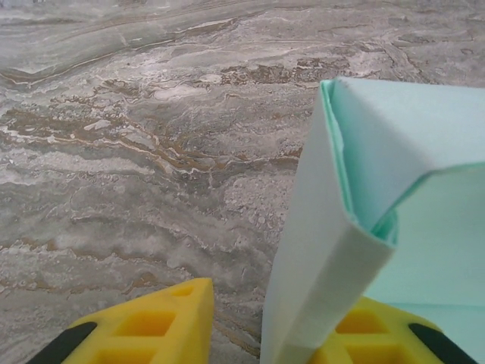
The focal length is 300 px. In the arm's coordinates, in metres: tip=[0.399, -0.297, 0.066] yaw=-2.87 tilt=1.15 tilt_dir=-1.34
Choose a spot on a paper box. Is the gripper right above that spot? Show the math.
Paper box: pixel (391, 172)
Going straight down, the gripper lands at: (241, 331)
Gap right in the picture ≈ 0.015 m
Gap up in the picture ≈ -0.005 m, after correcting for the viewing angle (in raw pixels, the point is above the landing spot)
Picture right, in the arm's axes = (cos(yaw), sin(yaw)) = (cos(-2.87), sin(-2.87)) = (-0.963, -0.268)
Picture up, in the arm's axes = (-sin(yaw), cos(yaw)) = (0.268, -0.963)
Move = gap right × picture right + gap up × picture up = 0.015 × (-0.963, -0.268) + (-0.005) × (0.268, -0.963) = (-0.016, 0.001) m
Target = tip + move = (0.399, -0.297) + (-0.016, 0.001) = (0.383, -0.296) m
Distance to move = √((-0.016)² + 0.001²) = 0.016 m
Lined up (within 0.02 m)? 0.016 < 0.02, so yes
